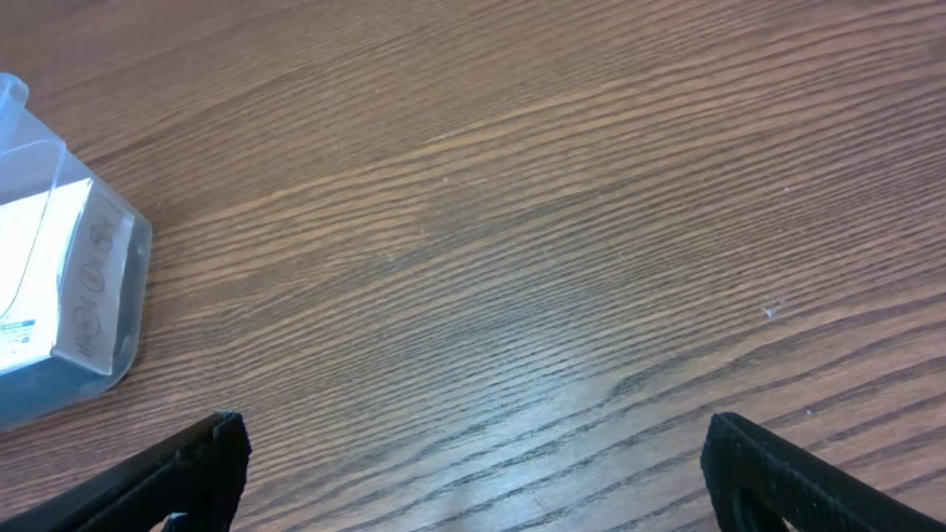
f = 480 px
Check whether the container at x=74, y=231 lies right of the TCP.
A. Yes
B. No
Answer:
B
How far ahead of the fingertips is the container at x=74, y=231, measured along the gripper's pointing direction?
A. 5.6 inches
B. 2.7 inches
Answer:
A
